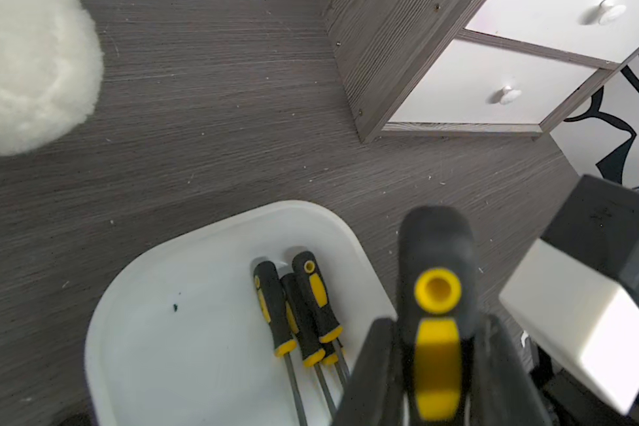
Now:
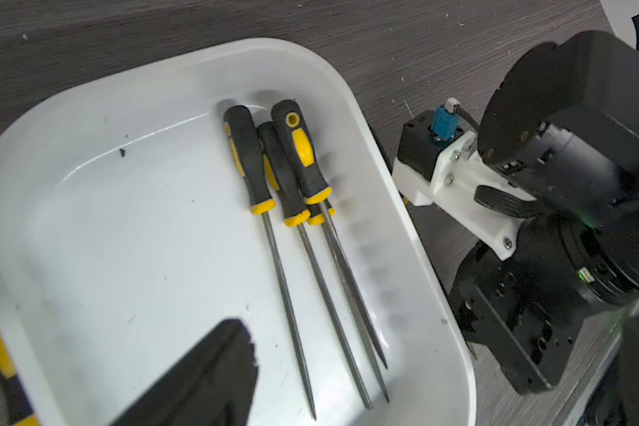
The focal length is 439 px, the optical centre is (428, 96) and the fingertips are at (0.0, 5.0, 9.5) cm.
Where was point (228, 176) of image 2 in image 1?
[257, 323]
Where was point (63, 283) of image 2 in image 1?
[126, 422]
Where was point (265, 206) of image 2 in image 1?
[287, 347]
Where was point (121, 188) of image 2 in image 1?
[174, 338]
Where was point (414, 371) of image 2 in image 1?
out of view
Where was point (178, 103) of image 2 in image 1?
[220, 262]
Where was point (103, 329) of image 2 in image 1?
out of view
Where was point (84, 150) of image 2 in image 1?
[145, 307]
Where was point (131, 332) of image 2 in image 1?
out of view
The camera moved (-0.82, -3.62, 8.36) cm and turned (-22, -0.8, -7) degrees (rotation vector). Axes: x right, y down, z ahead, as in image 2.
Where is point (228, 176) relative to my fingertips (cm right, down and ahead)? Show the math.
In image 1: (257, 323)
Lens distortion: small, but non-square pixels can throw off triangulation
Depth ≈ 25.8 cm
Right of the camera ≈ -11.8 cm
Down from the camera ≈ 4.4 cm
From the fingertips = (right, down, depth) - fingertips = (-11.8, 4.4, 25.8) - (0.0, 5.0, 9.5) = (-11.8, -0.6, 16.3) cm
Would closing now pinch that exact spot? no
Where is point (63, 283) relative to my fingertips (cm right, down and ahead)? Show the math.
In image 1: (126, 422)
Lens distortion: small, but non-square pixels can throw off triangulation
Depth ≈ 19.9 cm
Right of the camera ≈ -16.6 cm
Down from the camera ≈ 8.0 cm
From the fingertips = (right, down, depth) - fingertips = (-16.6, 8.0, 19.9) - (0.0, 5.0, 9.5) = (-16.6, 3.0, 10.4) cm
Would closing now pinch that exact spot? no
